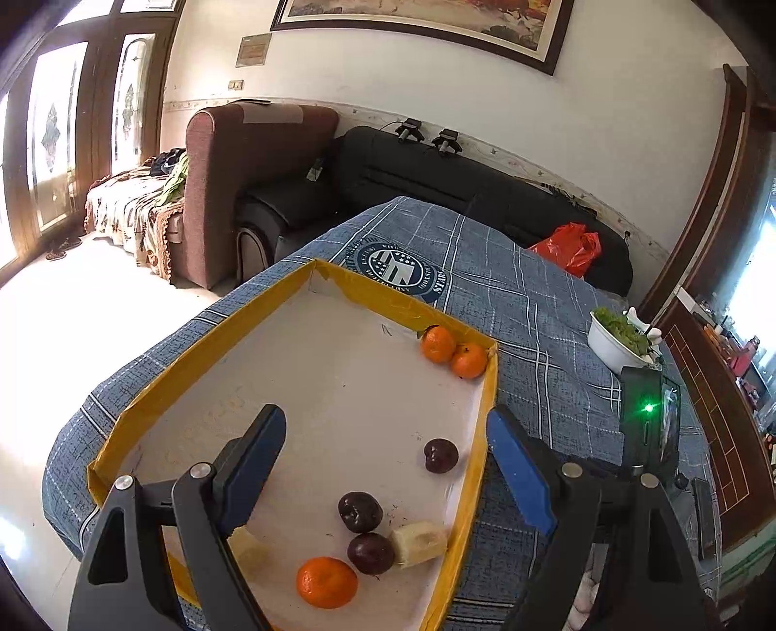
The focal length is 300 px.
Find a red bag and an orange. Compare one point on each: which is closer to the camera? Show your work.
Red bag: at (572, 248), depth ≈ 100.9 cm
Orange: at (437, 344), depth ≈ 30.3 cm
Compare the depths: 30.3 < 100.9
Answer: orange
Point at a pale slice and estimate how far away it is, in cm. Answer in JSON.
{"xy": [418, 542], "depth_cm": 14.8}
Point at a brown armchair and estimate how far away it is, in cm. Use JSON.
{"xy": [241, 143], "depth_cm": 98.8}
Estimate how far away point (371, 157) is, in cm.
142.8
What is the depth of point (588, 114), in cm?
108.7
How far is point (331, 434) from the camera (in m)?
0.223
